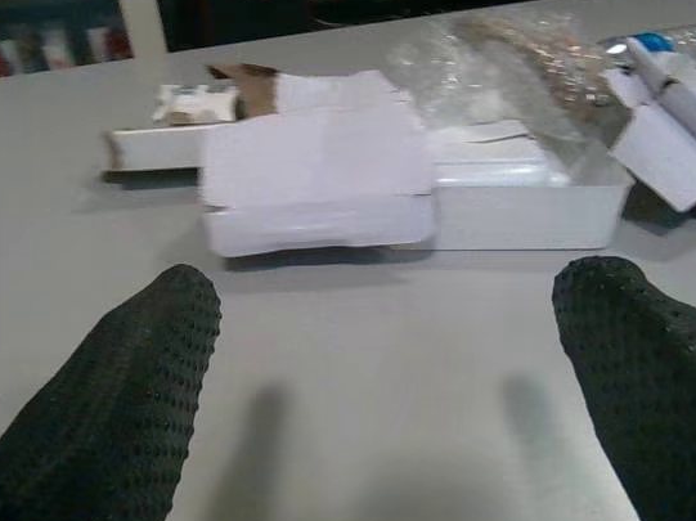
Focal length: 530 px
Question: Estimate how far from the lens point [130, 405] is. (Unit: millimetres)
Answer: ~64 millimetres

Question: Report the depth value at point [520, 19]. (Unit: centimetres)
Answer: ~31 centimetres

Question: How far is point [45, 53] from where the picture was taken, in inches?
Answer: ~36 inches

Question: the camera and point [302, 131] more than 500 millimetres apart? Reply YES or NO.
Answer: NO

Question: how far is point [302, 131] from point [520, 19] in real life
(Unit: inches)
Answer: ~7 inches

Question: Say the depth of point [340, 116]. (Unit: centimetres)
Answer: ~25 centimetres

